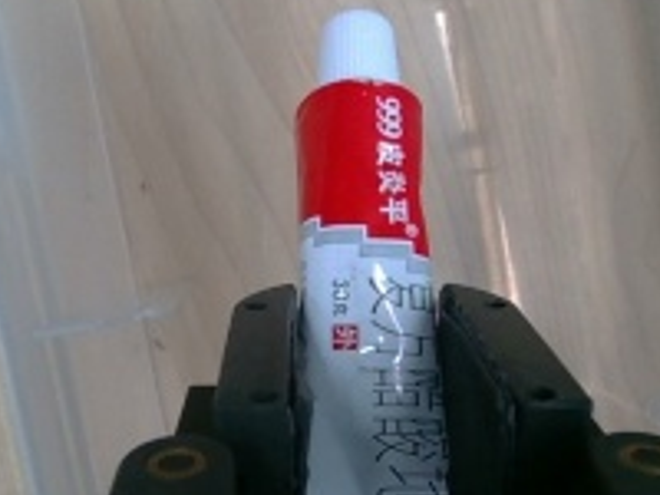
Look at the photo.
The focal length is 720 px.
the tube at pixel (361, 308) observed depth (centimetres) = 10
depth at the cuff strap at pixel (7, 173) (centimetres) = Cuff strap not visible
